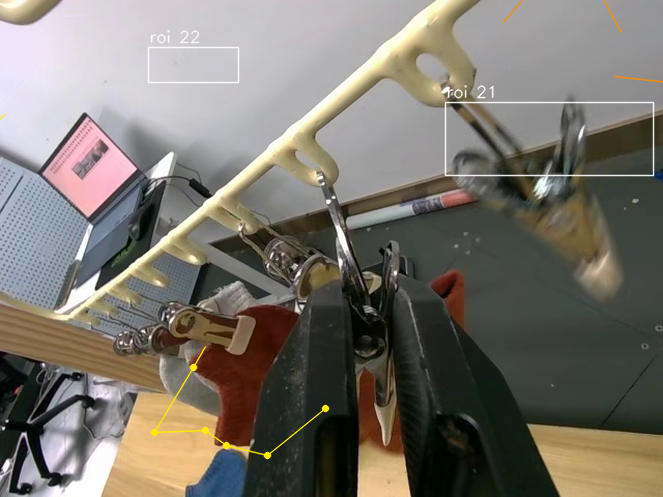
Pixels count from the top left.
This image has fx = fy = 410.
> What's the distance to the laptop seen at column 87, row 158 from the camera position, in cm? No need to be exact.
about 121 centimeters
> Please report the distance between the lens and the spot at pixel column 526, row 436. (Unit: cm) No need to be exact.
about 6 centimeters
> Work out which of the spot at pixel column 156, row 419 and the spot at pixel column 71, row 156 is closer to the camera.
the spot at pixel column 156, row 419
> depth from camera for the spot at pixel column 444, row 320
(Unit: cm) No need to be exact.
about 8 centimeters
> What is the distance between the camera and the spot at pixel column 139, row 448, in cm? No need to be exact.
about 57 centimeters
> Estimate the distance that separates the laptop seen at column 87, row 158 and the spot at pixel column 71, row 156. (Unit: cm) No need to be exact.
about 6 centimeters
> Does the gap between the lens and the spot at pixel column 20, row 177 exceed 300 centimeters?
no
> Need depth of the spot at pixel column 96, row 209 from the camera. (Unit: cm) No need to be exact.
about 130 centimeters
